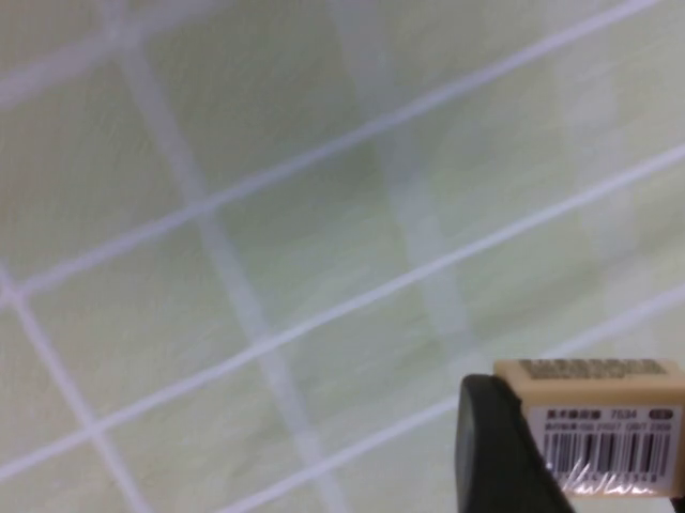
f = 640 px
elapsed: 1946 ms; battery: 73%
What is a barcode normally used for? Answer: It is normally scanned to identify a product.
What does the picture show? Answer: A black gripper at the lower right holds a small tan item with a barcode label above a pale green surface crossed by whitish lines.
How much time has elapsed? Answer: The elapsed time is 1946 ms.
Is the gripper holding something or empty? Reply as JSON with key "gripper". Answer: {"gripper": "holding something"}
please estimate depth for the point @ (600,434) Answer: Around 10.4 cm
